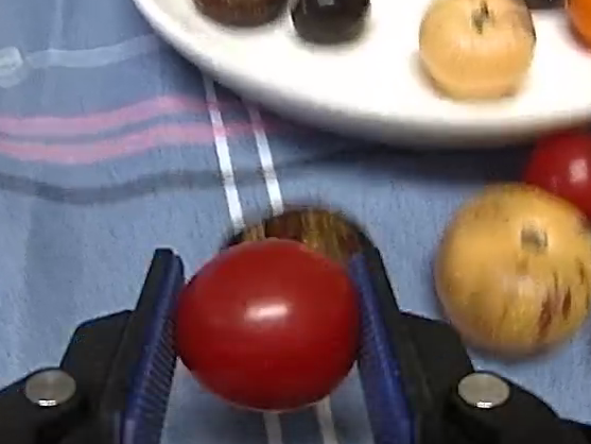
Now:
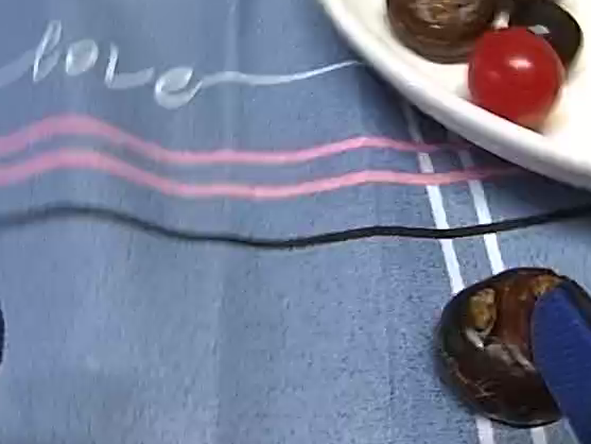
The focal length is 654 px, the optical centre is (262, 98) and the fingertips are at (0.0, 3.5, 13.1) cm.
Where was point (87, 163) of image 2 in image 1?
out of view
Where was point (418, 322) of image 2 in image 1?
[198, 256]
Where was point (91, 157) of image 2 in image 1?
out of view
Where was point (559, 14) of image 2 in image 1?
out of view
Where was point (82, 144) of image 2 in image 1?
out of view
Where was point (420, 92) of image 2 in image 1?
[208, 60]
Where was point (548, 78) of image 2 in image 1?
[330, 39]
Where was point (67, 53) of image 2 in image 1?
out of view
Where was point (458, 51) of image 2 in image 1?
[253, 20]
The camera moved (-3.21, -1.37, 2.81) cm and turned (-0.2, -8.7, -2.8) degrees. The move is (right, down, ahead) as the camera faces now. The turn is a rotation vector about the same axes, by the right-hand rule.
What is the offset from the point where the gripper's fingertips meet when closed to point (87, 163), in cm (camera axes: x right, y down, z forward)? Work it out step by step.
Same point in image 1: out of view, so can't triangulate
Depth by eye ~ 19.8 cm
Right of the camera = (x - centre x) * depth / focal length = (87 - 262) * 19.8 / 654 = -5.3 cm
Down from the camera = (y - centre y) * depth / focal length = (163 - 98) * 19.8 / 654 = 2.0 cm
Offset = (right, down, depth) - fingertips = (-5.3, 2.0, 19.8) - (0.0, 3.5, 13.1) = (-5.3, -1.5, 6.7) cm
Would the fingertips close on that exact spot? no
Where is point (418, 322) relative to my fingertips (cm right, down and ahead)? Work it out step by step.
Same point in image 1: (198, 256)
Lens distortion: too large to triangulate
Depth by eye ~ 15.9 cm
Right of the camera ~ 4.1 cm
Down from the camera ~ 5.8 cm
Offset = (right, down, depth) - fingertips = (4.1, 5.8, 15.9) - (0.0, 3.5, 13.1) = (4.1, 2.3, 2.8) cm
Would the fingertips close on that exact spot? no
